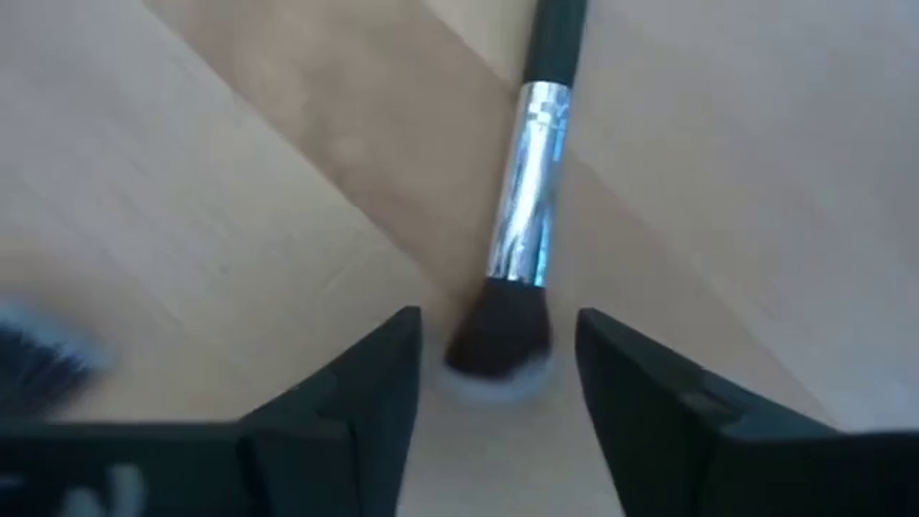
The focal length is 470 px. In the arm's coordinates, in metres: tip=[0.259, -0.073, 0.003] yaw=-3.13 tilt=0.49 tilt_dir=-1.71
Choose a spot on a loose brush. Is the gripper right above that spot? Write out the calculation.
Loose brush: at (524, 216)
Going straight down, the gripper lands at: (503, 338)
Error right in the image ≈ 0.005 m
Error up in the image ≈ 0.028 m
Image right, in the arm's axes = (cos(yaw), sin(yaw)) = (cos(-3.13), sin(-3.13)) = (-1.000, -0.012)
Image up, in the arm's axes = (-sin(yaw), cos(yaw)) = (0.012, -1.000)
Move = error right × image right + error up × image up = 0.005 × (-1.000, -0.012) + 0.028 × (0.012, -1.000) = (-0.005, -0.028) m
Goal = tip + move = (0.259, -0.073) + (-0.005, -0.028) = (0.254, -0.101) m
Distance to move = √((-0.005)² + (-0.028)²) = 0.028 m
Lined up (within 0.02 m)? 0.028 ≥ 0.02, so no
